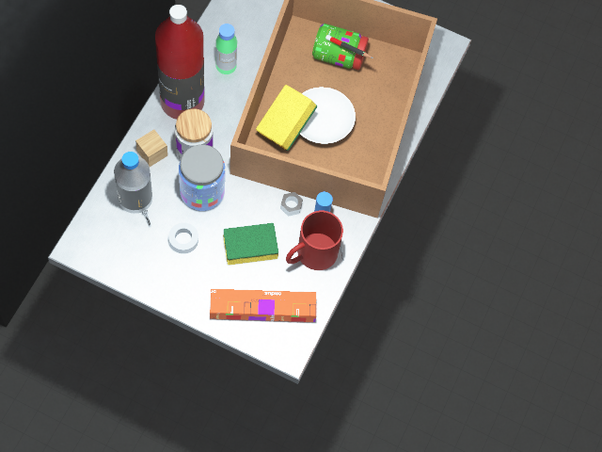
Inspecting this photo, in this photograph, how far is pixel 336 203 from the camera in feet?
7.715

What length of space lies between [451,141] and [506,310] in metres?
0.473

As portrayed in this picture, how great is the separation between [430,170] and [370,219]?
2.574 feet

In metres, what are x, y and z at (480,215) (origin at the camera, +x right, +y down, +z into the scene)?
(0.450, -0.027, 3.058)

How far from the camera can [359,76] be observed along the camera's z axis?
2480 millimetres

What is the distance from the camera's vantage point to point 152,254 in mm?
2293

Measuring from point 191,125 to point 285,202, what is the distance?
23.3 centimetres

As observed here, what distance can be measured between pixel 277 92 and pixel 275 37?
130mm

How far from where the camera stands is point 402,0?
331.1 cm

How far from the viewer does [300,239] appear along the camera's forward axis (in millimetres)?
2242

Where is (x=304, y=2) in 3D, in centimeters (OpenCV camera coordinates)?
(0.7, -45.5, 247.8)

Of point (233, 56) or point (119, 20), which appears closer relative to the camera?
point (233, 56)

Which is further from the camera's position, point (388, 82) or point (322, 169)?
point (388, 82)

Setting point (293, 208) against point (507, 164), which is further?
point (507, 164)

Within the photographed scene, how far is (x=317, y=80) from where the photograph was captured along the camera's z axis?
2.470m

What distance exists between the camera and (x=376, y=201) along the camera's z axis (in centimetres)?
229.1

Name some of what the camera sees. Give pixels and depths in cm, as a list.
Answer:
- bottle [226,50]: 238.4 cm
- pen [347,46]: 239.1 cm

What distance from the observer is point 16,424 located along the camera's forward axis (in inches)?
108.83
